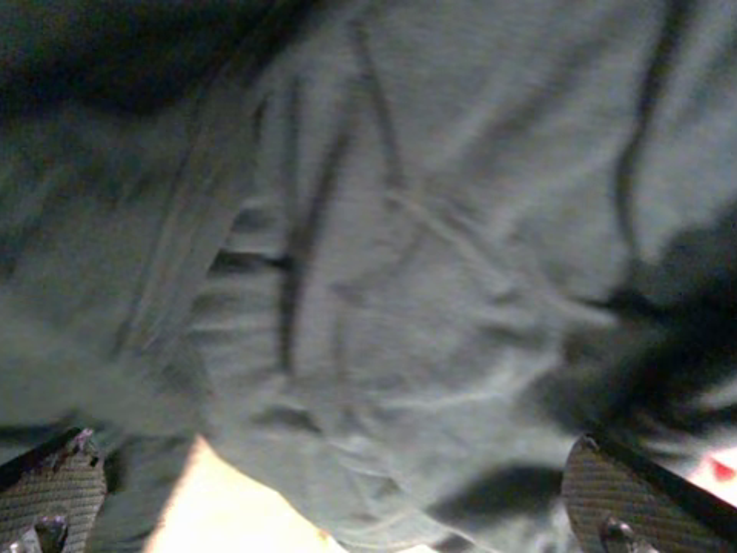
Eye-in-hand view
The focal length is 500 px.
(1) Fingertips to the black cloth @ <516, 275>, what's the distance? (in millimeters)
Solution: ~158 millimeters.
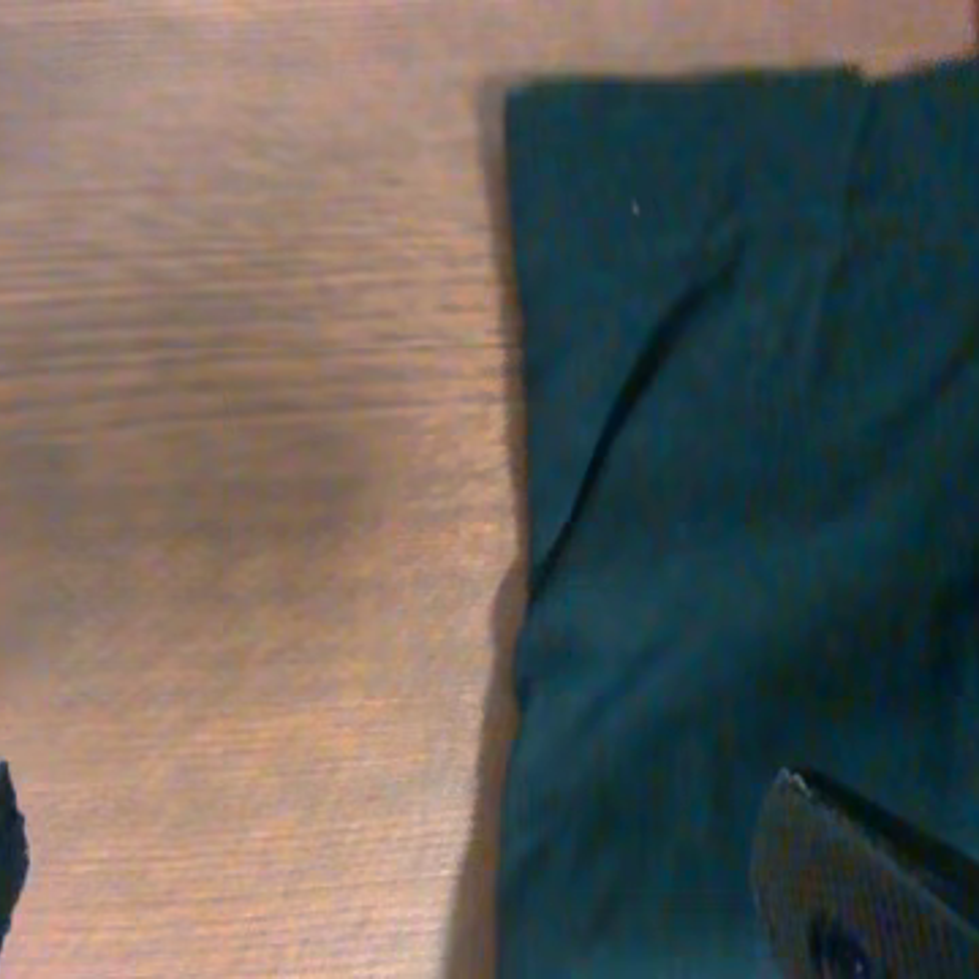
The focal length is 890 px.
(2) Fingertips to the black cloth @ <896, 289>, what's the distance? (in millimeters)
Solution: ~176 millimeters.
